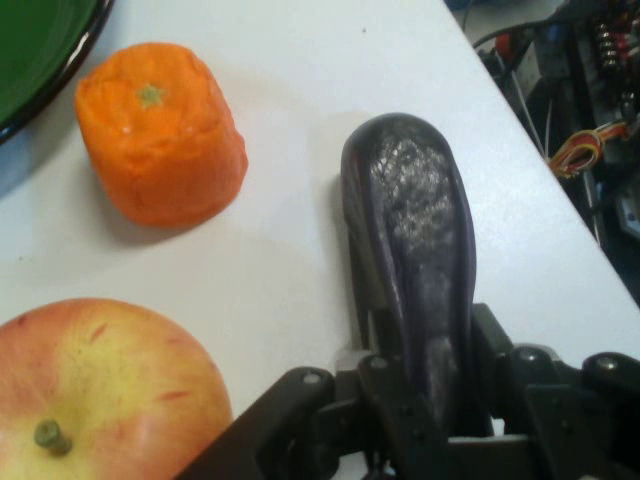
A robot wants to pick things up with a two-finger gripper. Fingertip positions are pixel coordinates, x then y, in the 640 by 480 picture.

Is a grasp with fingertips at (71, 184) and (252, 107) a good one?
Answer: Yes

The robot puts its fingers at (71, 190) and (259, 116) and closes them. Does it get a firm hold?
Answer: Yes

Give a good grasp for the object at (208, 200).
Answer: [[71, 187], [255, 111]]

